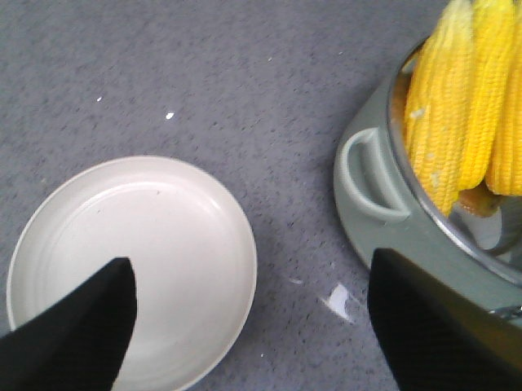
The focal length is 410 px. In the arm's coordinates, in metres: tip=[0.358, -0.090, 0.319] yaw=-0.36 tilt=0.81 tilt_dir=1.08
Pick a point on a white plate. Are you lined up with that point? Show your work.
White plate: at (155, 211)
Spot straight below the gripper: (204, 331)
Error right in the picture ≈ -0.050 m
Error up in the picture ≈ 0.103 m
Picture right, in the arm's axes = (cos(yaw), sin(yaw)) = (cos(-0.36), sin(-0.36)) = (0.936, -0.352)
Picture up, in the arm's axes = (-sin(yaw), cos(yaw)) = (0.352, 0.936)
Move = error right · picture right + error up · picture up = -0.050 · (0.936, -0.352) + 0.103 · (0.352, 0.936) = (-0.011, 0.114) m
New position = tip + move = (0.358, -0.090) + (-0.011, 0.114) = (0.347, 0.024) m
Distance to move = √((-0.011)² + 0.114²) = 0.115 m
Lined up (within 0.02 m)? 0.115 ≥ 0.02, so no
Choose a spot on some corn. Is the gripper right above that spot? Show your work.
Corn: at (435, 113)
Spot straight below the gripper: (204, 331)
Error right in the picture ≈ 0.152 m
Error up in the picture ≈ 0.143 m
Picture right, in the arm's axes = (cos(yaw), sin(yaw)) = (cos(-0.36), sin(-0.36)) = (0.936, -0.352)
Picture up, in the arm's axes = (-sin(yaw), cos(yaw)) = (0.352, 0.936)
Move = error right · picture right + error up · picture up = 0.152 · (0.936, -0.352) + 0.143 · (0.352, 0.936) = (0.193, 0.080) m
New position = tip + move = (0.358, -0.090) + (0.193, 0.080) = (0.551, -0.010) m
Distance to move = √(0.193² + 0.080²) = 0.209 m
Lined up (within 0.02 m)? 0.209 ≥ 0.02, so no
